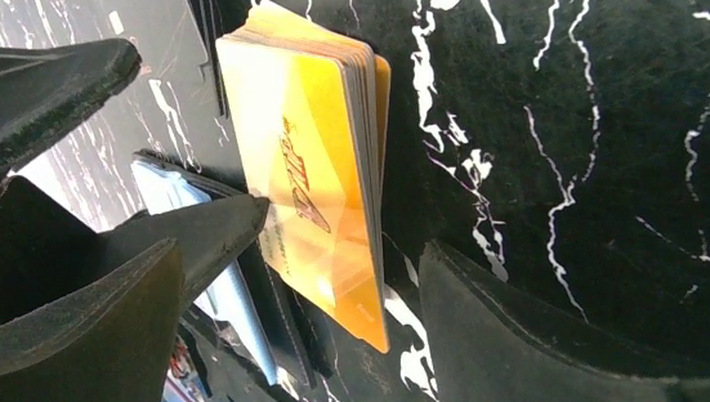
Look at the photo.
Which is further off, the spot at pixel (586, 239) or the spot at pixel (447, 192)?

the spot at pixel (447, 192)

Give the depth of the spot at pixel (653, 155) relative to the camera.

0.096 metres

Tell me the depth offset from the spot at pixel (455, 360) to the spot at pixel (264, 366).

0.150 metres

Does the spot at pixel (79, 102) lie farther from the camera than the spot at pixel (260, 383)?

no

